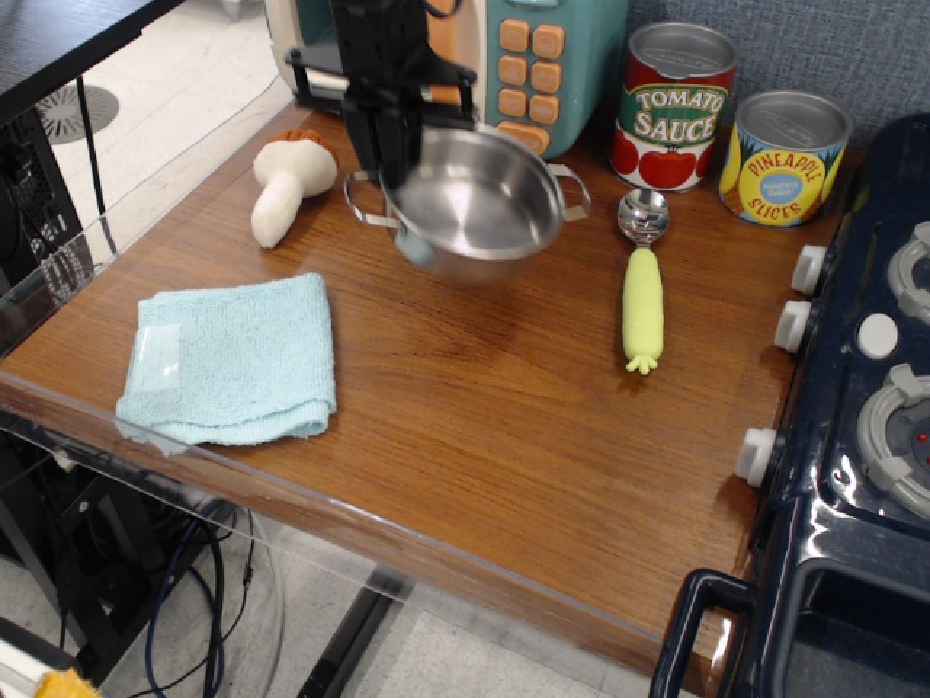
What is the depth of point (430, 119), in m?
0.441
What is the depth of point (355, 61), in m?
0.424
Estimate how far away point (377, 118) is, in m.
0.453
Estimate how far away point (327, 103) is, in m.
0.458
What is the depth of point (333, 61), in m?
0.442
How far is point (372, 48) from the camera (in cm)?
41.5
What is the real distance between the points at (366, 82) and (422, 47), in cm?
3.8
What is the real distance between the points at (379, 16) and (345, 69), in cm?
3.8
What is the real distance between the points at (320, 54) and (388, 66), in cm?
5.0
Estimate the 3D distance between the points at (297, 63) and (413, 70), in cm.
6.2
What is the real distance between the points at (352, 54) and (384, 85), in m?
0.020
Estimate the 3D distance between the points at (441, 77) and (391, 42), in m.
0.028
